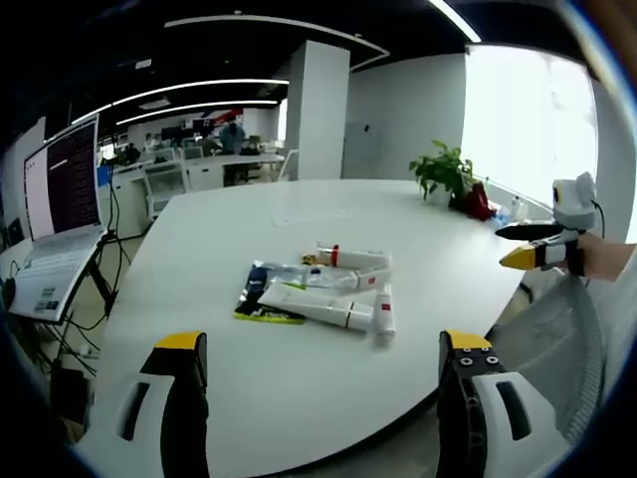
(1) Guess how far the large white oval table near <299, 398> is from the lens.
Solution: 20.2 centimeters
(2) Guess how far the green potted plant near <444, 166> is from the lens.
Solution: 89.7 centimeters
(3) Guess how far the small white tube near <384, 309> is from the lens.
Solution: 31.4 centimeters
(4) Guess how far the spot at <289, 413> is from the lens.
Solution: 18.2 centimeters
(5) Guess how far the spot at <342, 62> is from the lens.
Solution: 230.6 centimeters
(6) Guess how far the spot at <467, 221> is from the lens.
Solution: 83.8 centimeters
